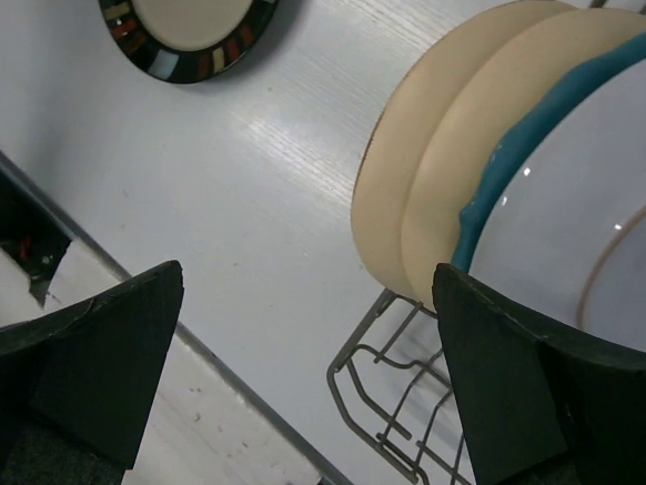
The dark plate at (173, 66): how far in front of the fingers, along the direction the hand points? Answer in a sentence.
Along the gripper's pointing direction, the dark plate at (173, 66) lies ahead of the fingertips by 29.8 cm.
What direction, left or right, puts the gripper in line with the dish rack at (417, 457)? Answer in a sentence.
Measured against the claw, the dish rack at (417, 457) lies right.
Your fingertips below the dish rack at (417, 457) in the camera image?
Nope.
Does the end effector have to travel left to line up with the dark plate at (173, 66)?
Yep
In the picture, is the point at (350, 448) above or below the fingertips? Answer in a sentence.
The point at (350, 448) appears below the fingertips in the picture.
